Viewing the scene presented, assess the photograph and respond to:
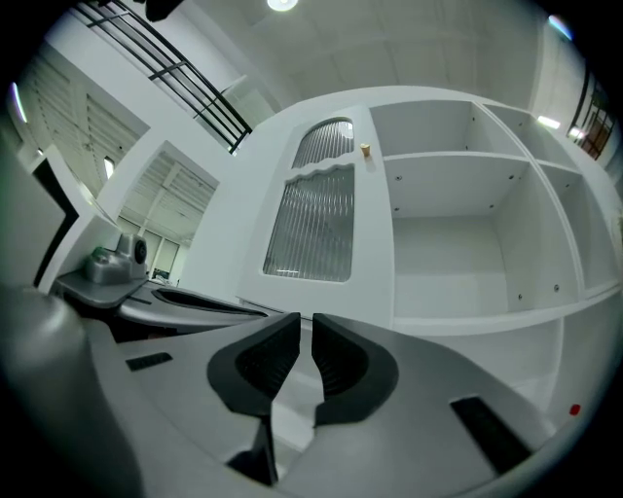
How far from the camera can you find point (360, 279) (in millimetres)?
190

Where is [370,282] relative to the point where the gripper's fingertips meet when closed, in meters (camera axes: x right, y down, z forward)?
(0.085, -0.003, 0.076)

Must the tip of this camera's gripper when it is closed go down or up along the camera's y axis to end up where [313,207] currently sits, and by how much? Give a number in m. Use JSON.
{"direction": "up", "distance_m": 0.128}

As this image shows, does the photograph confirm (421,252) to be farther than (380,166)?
Yes

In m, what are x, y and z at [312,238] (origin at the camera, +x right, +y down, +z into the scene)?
(0.003, -0.011, 0.263)

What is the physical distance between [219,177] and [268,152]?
78.8cm

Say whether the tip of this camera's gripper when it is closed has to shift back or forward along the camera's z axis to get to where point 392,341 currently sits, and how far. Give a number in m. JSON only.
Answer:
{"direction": "back", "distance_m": 0.046}

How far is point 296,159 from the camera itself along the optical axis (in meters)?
0.39

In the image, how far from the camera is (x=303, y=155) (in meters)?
0.38

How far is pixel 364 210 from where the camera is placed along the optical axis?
0.736 feet

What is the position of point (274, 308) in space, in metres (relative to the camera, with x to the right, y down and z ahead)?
(-0.064, 0.111, 0.239)

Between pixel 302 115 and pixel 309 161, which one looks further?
pixel 302 115

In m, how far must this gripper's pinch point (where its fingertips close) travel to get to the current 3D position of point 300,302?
0.12

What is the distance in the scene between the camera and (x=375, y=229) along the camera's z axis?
8.07 inches

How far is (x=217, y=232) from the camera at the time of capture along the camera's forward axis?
1.00m

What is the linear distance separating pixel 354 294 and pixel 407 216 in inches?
15.54

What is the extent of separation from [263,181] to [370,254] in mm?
974

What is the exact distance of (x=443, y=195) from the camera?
30.9 cm

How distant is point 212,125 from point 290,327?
260.0 cm

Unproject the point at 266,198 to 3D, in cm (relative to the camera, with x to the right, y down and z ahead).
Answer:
(-11.8, -12.1, 36.9)

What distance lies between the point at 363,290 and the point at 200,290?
1078 millimetres

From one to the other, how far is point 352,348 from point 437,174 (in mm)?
399

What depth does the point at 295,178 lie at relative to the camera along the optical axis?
1.141 feet

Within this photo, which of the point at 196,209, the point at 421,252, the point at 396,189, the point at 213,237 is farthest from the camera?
the point at 196,209

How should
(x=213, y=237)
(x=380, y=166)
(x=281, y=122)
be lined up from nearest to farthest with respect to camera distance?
(x=380, y=166) → (x=213, y=237) → (x=281, y=122)

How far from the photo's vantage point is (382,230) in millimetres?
199
